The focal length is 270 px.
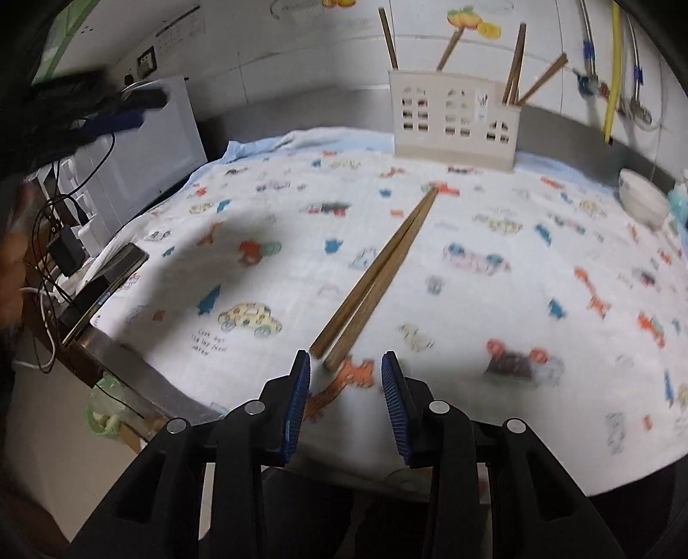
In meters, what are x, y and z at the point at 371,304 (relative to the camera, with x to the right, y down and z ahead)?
(0.018, 0.008, 0.168)

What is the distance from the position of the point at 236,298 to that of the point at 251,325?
0.033 meters

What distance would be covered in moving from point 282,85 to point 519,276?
55.2 cm

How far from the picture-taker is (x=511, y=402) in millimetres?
109

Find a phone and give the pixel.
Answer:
(107,280)

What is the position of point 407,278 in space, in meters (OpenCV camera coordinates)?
(0.045, -0.010, 0.182)

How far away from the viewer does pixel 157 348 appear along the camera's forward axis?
0.526 feet

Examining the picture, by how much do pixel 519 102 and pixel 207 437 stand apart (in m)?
0.454

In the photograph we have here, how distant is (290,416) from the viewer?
7.7 centimetres

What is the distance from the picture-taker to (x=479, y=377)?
124mm

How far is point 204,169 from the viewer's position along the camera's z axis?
1.532 ft

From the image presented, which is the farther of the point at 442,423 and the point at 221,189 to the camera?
the point at 221,189

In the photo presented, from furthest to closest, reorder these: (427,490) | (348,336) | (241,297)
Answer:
(241,297), (348,336), (427,490)

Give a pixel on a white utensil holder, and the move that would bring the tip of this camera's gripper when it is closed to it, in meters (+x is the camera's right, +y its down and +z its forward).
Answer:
(455, 120), offset (0.156, -0.277, 0.159)

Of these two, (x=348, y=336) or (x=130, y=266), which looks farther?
(x=130, y=266)

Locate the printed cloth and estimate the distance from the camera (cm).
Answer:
[473,323], 14.9 cm

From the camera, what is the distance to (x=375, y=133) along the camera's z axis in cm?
42.2

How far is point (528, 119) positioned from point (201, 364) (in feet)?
1.947

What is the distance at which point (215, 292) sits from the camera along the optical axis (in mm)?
195

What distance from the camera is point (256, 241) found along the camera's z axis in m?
0.238
